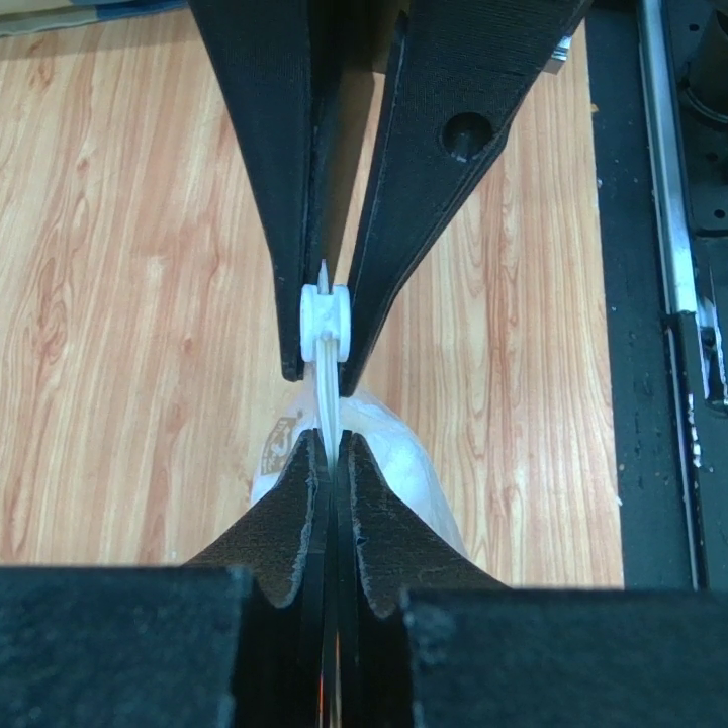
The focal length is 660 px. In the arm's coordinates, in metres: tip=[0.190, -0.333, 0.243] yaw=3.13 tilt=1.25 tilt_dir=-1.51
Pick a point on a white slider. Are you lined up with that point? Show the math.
White slider: at (328, 319)
Spot straight below the gripper: (429, 552)
Error right in the picture: about 0.004 m
Error up in the picture: about 0.022 m
Picture right, in the arm's axes = (cos(yaw), sin(yaw)) = (cos(3.13), sin(3.13)) = (-1.000, 0.012)
Picture up, in the arm's axes = (-sin(yaw), cos(yaw)) = (-0.012, -1.000)
Move = error right * picture right + error up * picture up = 0.004 * (-1.000, 0.012) + 0.022 * (-0.012, -1.000) = (-0.004, -0.022) m
Goal = tip + move = (0.190, -0.333) + (-0.004, -0.022) = (0.186, -0.355) m
Length of the move = sqrt((-0.004)^2 + (-0.022)^2) = 0.022 m
Lined up (within 0.02 m)? 0.022 >= 0.02, so no
